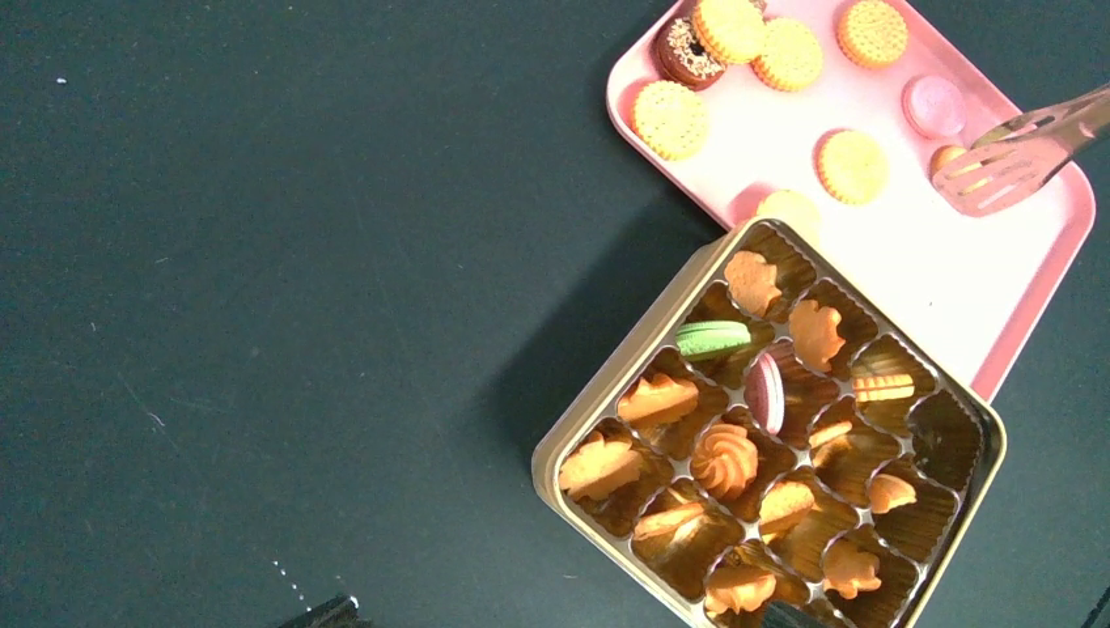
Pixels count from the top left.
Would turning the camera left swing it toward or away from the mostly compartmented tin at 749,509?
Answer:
away from
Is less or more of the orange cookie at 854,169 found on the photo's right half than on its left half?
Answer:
more
